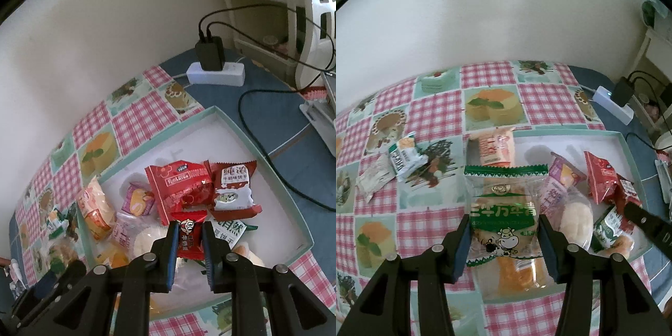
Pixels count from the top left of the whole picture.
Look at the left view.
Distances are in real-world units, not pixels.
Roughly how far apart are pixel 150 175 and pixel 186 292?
15.7cm

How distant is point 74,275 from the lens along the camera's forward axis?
0.112 m

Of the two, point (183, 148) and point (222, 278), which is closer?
point (222, 278)

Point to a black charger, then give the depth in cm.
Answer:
(210, 54), 23.1 cm

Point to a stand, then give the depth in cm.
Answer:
(322, 127), 16.5 cm

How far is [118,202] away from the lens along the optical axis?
258 mm

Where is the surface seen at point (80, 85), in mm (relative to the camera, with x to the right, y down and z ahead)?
(-246, -229, 365)

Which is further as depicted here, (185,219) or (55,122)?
(55,122)

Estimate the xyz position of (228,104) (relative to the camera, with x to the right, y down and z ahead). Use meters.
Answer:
(0.103, -0.114, 0.258)

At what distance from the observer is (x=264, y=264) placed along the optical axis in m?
0.141

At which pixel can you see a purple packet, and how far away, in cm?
(138, 200), 20.3 cm

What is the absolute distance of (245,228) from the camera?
0.149 m

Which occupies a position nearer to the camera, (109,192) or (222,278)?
(222,278)

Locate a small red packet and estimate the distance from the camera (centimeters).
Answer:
[190,240], 11.1 centimeters

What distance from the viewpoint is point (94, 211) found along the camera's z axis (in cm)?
22.7

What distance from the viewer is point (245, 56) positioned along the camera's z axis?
302 millimetres

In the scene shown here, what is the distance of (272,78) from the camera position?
24.6cm

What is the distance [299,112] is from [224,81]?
0.154 m

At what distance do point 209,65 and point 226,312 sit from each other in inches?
15.48

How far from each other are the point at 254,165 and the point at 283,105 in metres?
0.143

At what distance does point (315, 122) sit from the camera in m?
0.175
